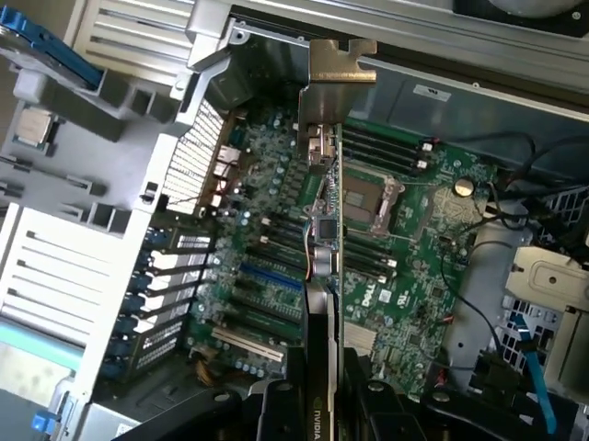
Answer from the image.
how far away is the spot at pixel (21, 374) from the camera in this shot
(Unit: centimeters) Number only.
44.3
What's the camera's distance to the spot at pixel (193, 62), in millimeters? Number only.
296
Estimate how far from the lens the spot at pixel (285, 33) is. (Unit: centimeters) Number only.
28.5
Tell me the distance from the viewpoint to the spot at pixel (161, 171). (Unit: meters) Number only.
0.289
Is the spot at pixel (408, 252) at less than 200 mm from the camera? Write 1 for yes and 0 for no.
0
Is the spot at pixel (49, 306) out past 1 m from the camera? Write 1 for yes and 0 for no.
0
